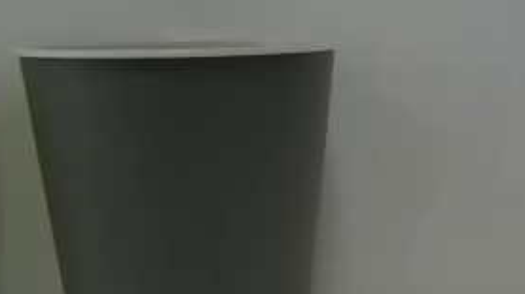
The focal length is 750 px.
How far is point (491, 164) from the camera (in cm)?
58.6
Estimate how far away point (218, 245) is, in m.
0.42
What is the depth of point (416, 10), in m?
0.55
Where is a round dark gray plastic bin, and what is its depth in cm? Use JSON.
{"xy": [186, 247], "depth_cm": 41.7}
